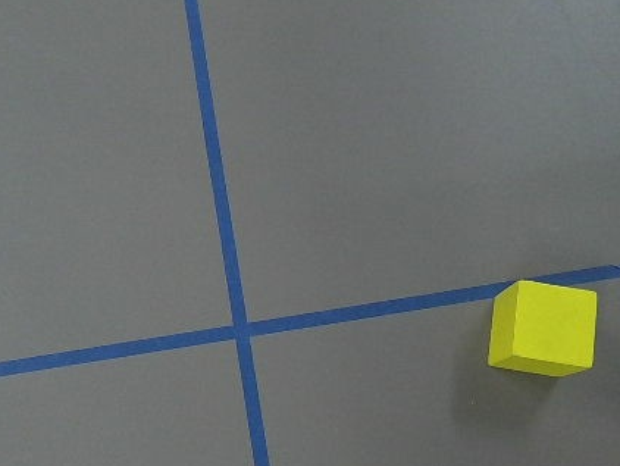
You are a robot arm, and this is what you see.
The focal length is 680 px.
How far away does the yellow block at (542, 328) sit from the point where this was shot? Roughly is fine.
42 centimeters
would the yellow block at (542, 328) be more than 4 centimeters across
yep
